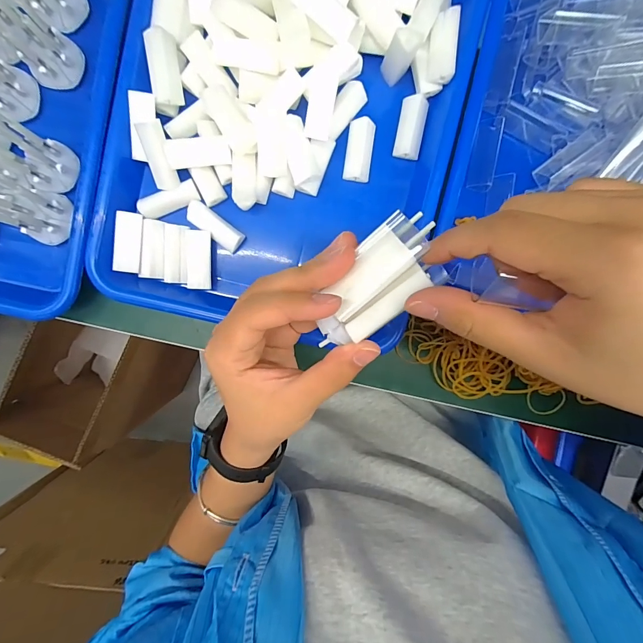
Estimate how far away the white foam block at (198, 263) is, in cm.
28.5
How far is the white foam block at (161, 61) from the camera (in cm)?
25.8
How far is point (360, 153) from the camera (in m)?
0.281
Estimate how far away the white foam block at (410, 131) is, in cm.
28.9
